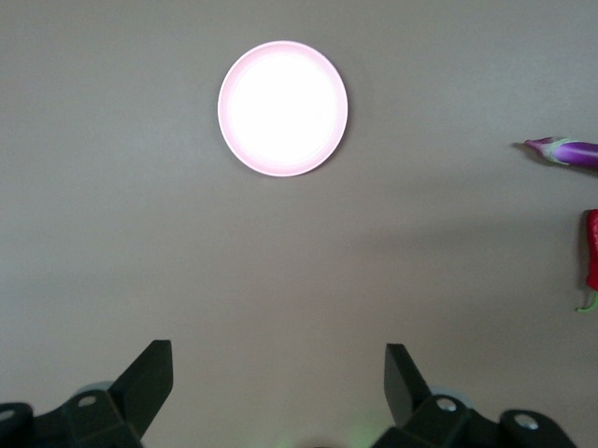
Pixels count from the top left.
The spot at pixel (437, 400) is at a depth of 11 centimeters.
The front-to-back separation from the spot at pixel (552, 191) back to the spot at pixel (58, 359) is 11 centimeters.
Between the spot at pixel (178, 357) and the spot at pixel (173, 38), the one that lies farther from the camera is the spot at pixel (178, 357).
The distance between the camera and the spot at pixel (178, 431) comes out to 70 centimeters.
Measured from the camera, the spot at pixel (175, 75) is 57 centimeters away.
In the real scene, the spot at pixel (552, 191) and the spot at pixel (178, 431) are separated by 80 centimeters, point to point.
